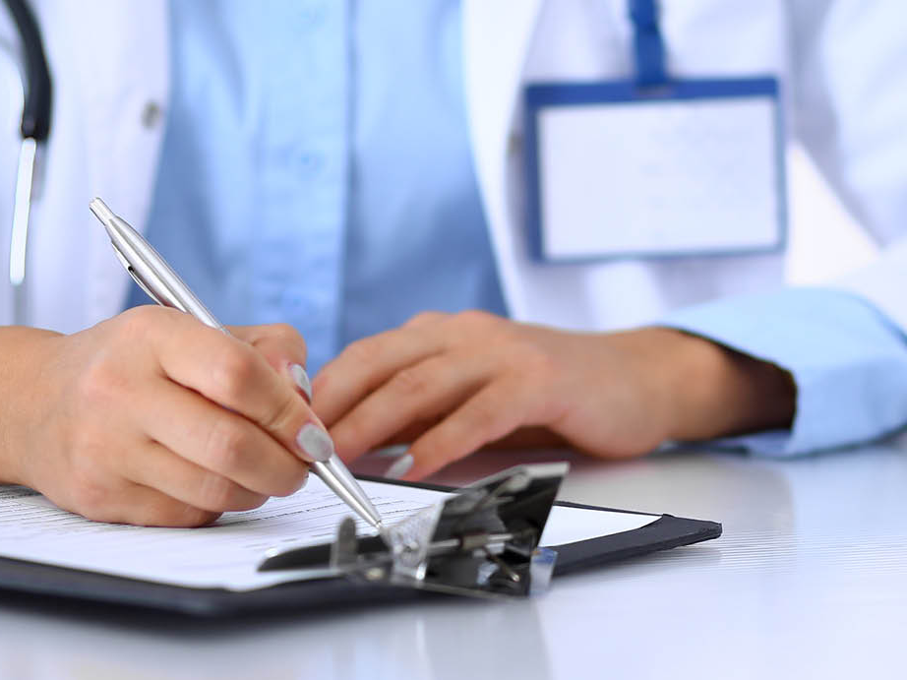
Prompt: What is the distance between the camera and the silver pen? A rough figure will do.
Response: The silver pen lies at roughly 590 mm from the camera.

Prompt: How far does the camera sit from the id badge? A rough figure will do.
Response: The z-distance from the camera to the id badge is 987 mm.

Prompt: For my depth test, please say which of point (253, 463) and point (365, 146) is the farther object.
Response: Looking at point (253, 463) and point (365, 146), the one further back is point (365, 146).

Prompt: Looking at this photo, what's the depth of point (628, 106)? A rough figure will do.
Response: The scene depth at point (628, 106) is 994 mm.

